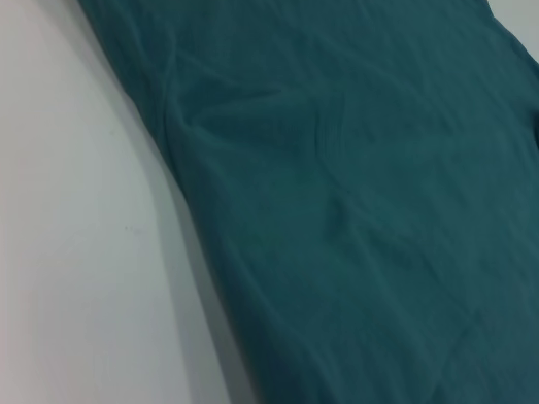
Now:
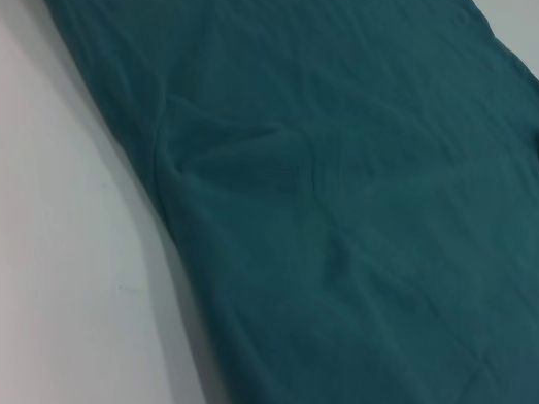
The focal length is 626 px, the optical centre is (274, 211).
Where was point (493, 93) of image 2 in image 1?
[491, 70]
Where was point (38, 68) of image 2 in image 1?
[52, 20]
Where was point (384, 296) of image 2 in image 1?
[382, 252]
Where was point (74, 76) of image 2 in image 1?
[87, 30]
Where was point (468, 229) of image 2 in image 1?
[464, 196]
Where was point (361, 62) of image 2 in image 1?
[363, 33]
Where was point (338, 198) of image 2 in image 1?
[339, 159]
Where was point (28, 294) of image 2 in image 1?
[45, 228]
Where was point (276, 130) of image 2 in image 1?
[281, 92]
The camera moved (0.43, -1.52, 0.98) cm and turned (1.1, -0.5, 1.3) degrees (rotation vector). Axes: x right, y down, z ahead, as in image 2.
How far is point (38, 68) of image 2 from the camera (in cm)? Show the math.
Match in image 1: (52, 20)
Lens distortion: small
With the camera's turn undone = (52, 20) rotated by (-1.1, 0.5, -1.3) degrees = (55, 39)
Disparity in y = 39 - 68 = -29 px
Pixels from centre = 39 - 211 = -172 px
Depth = (focal length × move down - pixels from centre × move ahead) / disparity = (626 × (-1.52) - (-172) × 0.98) / (-29) = (-951.52 - (-168.56)) / (-29) = -782.96 / (-29) = 27.0 cm
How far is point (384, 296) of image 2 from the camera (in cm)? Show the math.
Match in image 1: (382, 252)
Lens distortion: small
With the camera's turn undone = (382, 252) rotated by (-1.1, 0.5, -1.3) degrees = (389, 262)
Disparity in y = 262 - 296 = -34 px
Pixels from centre = 262 - 211 = 51 px
Depth = (focal length × move down - pixels from centre × move ahead) / disparity = (626 × (-1.52) - 51 × 0.98) / (-34) = (-951.52 - 49.98) / (-34) = -1001.5 / (-34) = 29.5 cm
